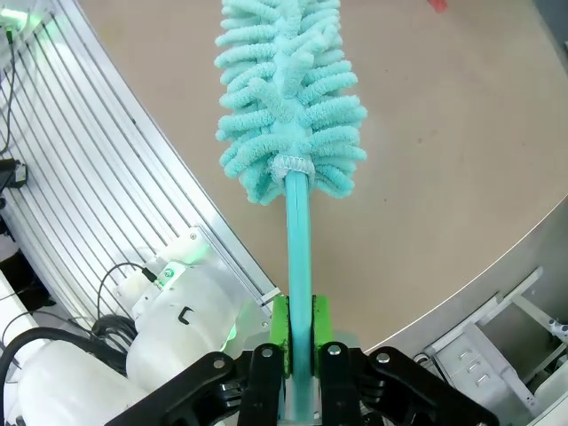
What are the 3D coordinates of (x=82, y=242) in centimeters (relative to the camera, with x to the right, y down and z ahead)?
(-40.9, 4.4, 60.7)

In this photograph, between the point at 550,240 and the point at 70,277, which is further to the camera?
the point at 550,240

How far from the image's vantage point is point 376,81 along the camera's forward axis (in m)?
0.348

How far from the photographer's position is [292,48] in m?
0.127

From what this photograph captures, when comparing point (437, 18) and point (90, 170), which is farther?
point (90, 170)

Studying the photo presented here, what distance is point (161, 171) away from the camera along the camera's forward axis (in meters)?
0.553

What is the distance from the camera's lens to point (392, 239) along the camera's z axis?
39.0cm

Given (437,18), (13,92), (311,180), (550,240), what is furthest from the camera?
(550,240)

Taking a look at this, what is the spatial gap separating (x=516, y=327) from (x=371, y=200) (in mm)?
1404

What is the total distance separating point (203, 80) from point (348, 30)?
189 millimetres

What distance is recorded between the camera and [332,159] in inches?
5.43

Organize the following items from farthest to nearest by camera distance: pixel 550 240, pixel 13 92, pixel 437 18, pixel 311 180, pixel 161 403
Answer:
1. pixel 550 240
2. pixel 13 92
3. pixel 437 18
4. pixel 311 180
5. pixel 161 403

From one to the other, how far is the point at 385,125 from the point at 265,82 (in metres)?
0.274

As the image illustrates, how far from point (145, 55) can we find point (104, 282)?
18.67 inches

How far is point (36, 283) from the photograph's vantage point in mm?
625

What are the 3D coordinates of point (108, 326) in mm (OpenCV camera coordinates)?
(-371, 233, 636)

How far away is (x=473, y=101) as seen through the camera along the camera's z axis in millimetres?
333

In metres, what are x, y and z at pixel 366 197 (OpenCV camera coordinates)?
(0.111, -0.030, 0.382)

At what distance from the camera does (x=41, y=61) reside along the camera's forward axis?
50.9cm

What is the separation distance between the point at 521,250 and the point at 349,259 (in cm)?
122.3

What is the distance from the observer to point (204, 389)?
8.5 centimetres

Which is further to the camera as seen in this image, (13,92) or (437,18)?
(13,92)

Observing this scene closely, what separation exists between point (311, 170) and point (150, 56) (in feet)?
1.212
